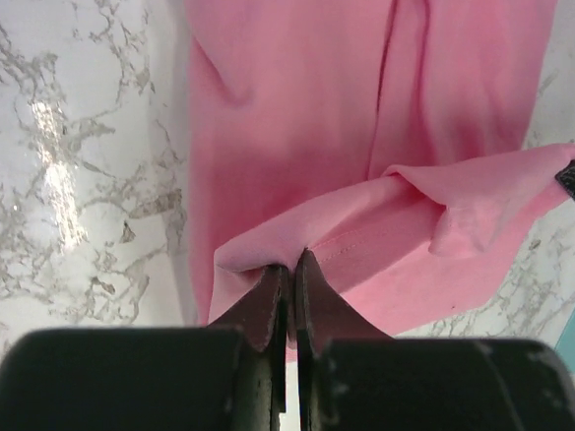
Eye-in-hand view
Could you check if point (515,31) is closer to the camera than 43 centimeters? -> Yep.
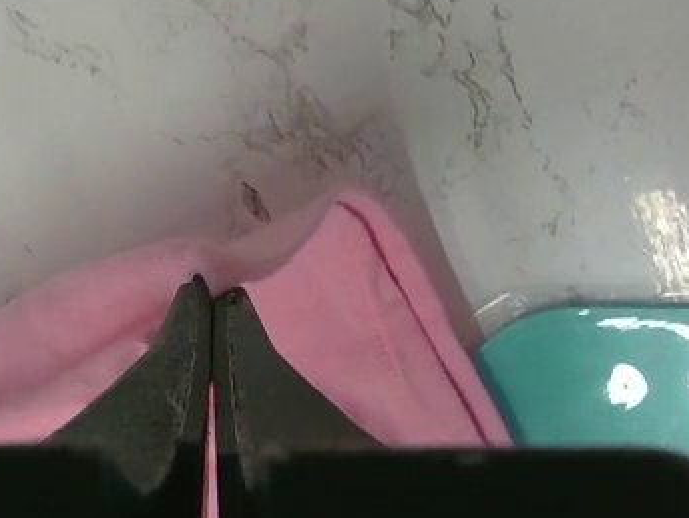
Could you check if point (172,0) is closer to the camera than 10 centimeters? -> Nope.
